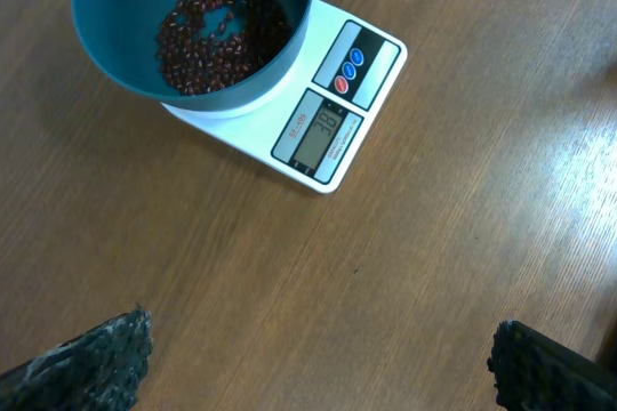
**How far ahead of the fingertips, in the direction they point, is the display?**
About 24.4 centimetres.

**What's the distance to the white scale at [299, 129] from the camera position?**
About 31.5 centimetres.

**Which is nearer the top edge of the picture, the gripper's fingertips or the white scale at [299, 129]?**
The white scale at [299, 129].

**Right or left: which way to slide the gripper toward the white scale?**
Left.

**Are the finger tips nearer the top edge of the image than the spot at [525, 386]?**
Yes.

